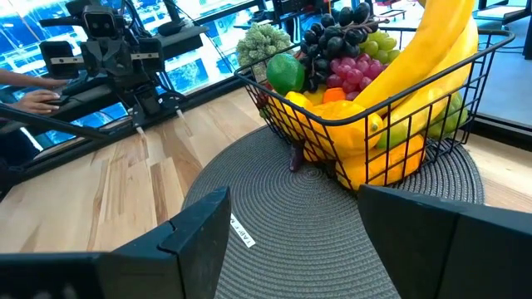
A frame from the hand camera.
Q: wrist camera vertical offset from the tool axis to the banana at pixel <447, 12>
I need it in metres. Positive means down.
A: -0.086
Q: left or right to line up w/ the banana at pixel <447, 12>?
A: right
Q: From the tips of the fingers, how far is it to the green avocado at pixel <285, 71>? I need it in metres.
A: 0.283
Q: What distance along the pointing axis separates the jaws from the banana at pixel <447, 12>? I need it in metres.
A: 0.167
